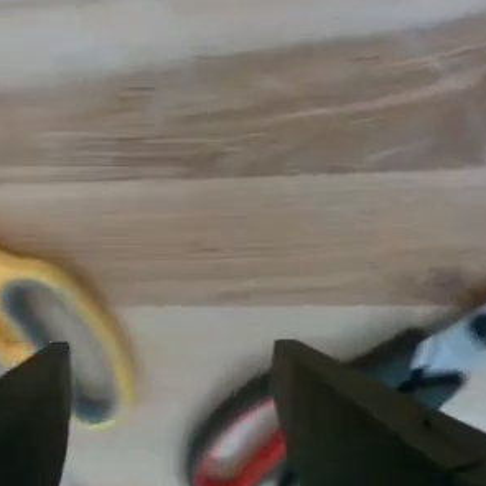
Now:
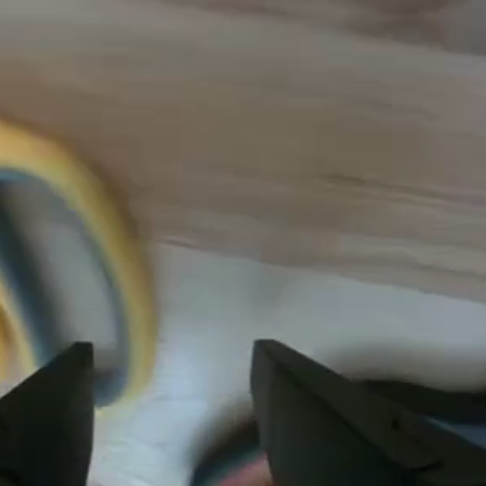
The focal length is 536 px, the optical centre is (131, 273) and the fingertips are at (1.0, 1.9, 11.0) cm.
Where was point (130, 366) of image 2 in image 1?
[118, 392]
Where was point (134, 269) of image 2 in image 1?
[105, 324]
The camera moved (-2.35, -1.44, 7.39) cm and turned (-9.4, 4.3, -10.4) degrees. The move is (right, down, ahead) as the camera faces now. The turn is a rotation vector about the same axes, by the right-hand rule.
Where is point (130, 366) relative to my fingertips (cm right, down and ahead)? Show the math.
Same point in image 1: (118, 392)
Lens distortion: small
Corrected for the turn = (118, 392) rotated by (9.4, -4.3, 10.4) degrees = (65, 295)
Parallax in y = 295 − 366 = -71 px
Pixels from centre = 295 − 273 = 22 px
Depth = (focal length × move down − pixels from centre × move ahead) ÷ parallax = (536 × (-1.44) − 22 × 7.39) ÷ (-71) = (-771.84 − 162.58) ÷ (-71) = -934.42 ÷ (-71) = 13.2 cm
Right of the camera = (x − centre x) × depth ÷ focal length = (130 − 131) × 13.2 ÷ 536 = 0.0 cm
Down from the camera = (y − centre y) × depth ÷ focal length = (366 − 273) × 13.2 ÷ 536 = 2.3 cm
Offset = (right, down, depth) − fingertips = (0.0, 2.3, 13.2) − (1.0, 1.9, 11.0) = (-1.0, 0.4, 2.2) cm
If I closed now, would that point be between the fingertips? no
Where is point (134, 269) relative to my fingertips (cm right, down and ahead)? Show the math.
Same point in image 1: (105, 324)
Lens distortion: small
Corrected for the turn = (105, 324) rotated by (9.4, -4.3, 10.4) degrees = (64, 227)
Parallax in x = 64 − 134 = -70 px
Pixels from centre = 64 − 131 = -67 px
Depth = (focal length × move right − pixels from centre × move ahead) ÷ parallax = (536 × (-2.35) − (-67) × 7.39) ÷ (-70) = (-1259.6 − (-495.13)) ÷ (-70) = -764.47 ÷ (-70) = 10.9 cm
Right of the camera = (x − centre x) × depth ÷ focal length = (134 − 131) × 10.9 ÷ 536 = 0.1 cm
Down from the camera = (y − centre y) × depth ÷ focal length = (269 − 273) × 10.9 ÷ 536 = -0.1 cm
Offset = (right, down, depth) − fingertips = (0.1, -0.1, 10.9) − (1.0, 1.9, 11.0) = (-0.9, -2.0, -0.1) cm
If I closed now, would that point be between the fingertips? no
